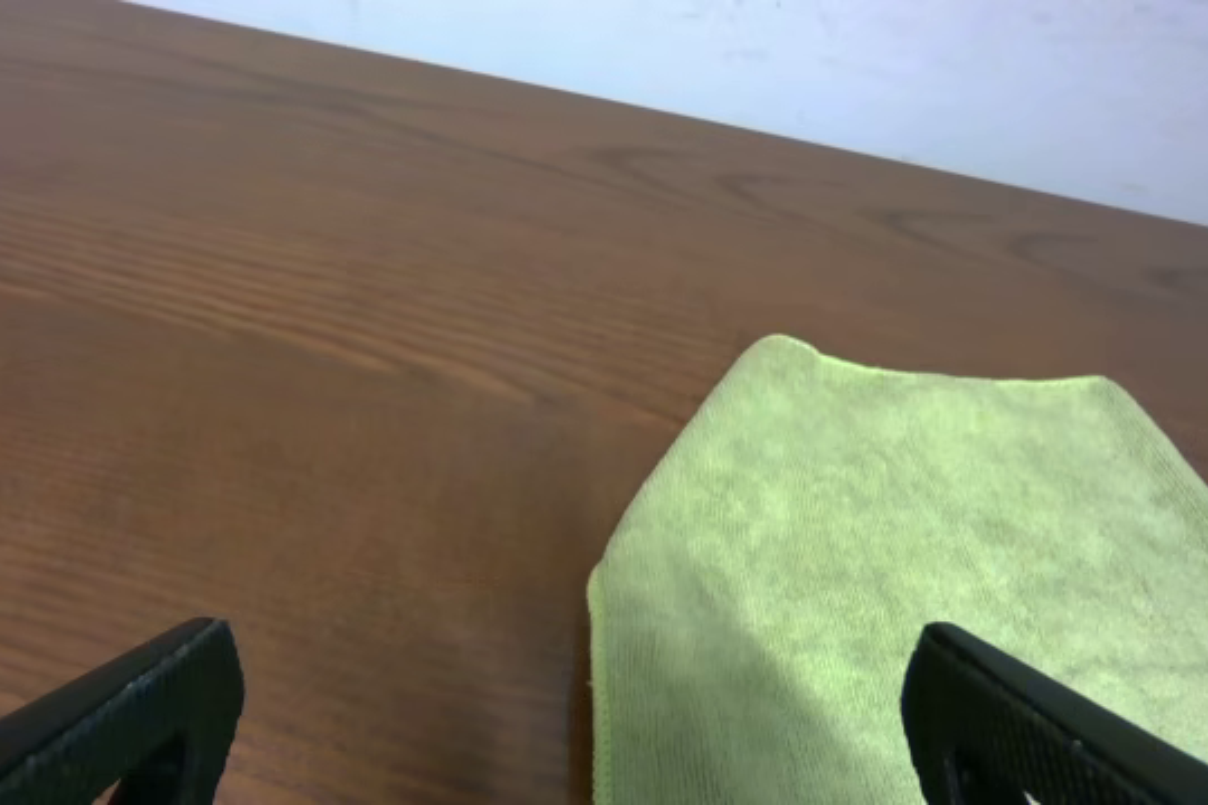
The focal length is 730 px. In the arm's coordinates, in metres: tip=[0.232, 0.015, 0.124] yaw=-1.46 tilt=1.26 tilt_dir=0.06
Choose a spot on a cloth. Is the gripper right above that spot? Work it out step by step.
Cloth: at (871, 502)
Where the gripper would land: below the picture
Gap right in the picture ≈ 0.152 m
Gap up in the picture ≈ 0.147 m
Picture right, in the arm's axes = (cos(yaw), sin(yaw)) = (cos(-1.46), sin(-1.46)) = (0.111, -0.994)
Picture up, in the arm's axes = (-sin(yaw), cos(yaw)) = (0.994, 0.111)
Move = gap right × picture right + gap up × picture up = 0.152 × (0.111, -0.994) + 0.147 × (0.994, 0.111) = (0.163, -0.135) m
Target = tip + move = (0.232, 0.015) + (0.163, -0.135) = (0.395, -0.120) m
Length of the move = √(0.163² + (-0.135)²) = 0.212 m
Lined up (within 0.02 m)? 0.212 ≥ 0.02, so no
